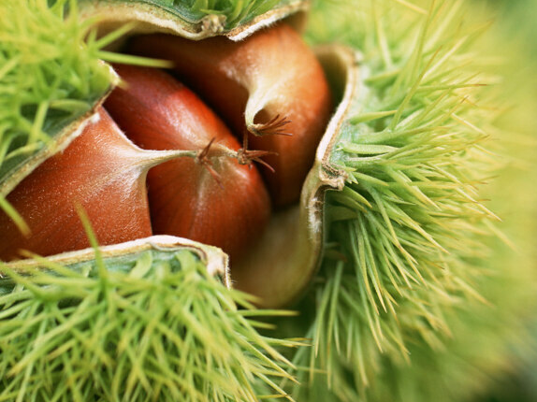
The segment joining the glossy brown nut at (256, 94) and the brown chestnut nut at (72, 190) has a length of 0.024 meters.
